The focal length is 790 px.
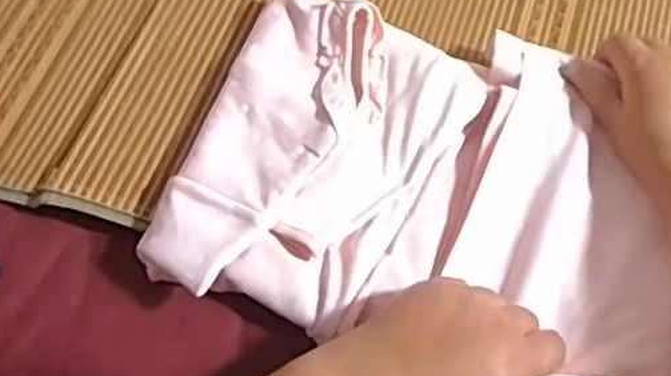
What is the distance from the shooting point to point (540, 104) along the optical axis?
0.545 m

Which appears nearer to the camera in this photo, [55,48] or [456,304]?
[456,304]

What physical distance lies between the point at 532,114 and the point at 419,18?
133mm

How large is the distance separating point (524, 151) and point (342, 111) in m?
0.127

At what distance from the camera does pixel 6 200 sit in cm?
52.3

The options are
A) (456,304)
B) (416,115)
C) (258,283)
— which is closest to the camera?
(456,304)

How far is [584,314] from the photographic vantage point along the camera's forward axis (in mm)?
486

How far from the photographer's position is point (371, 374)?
40.3 cm

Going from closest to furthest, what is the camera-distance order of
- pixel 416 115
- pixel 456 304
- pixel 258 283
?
pixel 456 304
pixel 258 283
pixel 416 115

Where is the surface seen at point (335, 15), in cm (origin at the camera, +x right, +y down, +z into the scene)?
(0.0, -12.1, 55.1)

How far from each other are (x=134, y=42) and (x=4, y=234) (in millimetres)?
165

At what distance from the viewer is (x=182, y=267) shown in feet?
1.554

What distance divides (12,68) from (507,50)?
1.152 feet

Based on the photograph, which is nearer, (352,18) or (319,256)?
(319,256)

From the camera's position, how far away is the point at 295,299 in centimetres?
47.6

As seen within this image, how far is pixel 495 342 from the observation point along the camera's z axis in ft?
1.337

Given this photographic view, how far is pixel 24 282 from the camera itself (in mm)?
511

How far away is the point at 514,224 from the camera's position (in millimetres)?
513

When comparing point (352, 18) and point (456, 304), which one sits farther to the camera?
point (352, 18)

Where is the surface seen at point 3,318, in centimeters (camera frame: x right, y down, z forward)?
(-20.4, 8.0, 49.9)

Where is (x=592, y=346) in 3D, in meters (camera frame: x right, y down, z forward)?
(0.155, 0.095, 0.471)

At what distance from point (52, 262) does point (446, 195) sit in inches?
10.17

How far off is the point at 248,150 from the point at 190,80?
0.287 ft
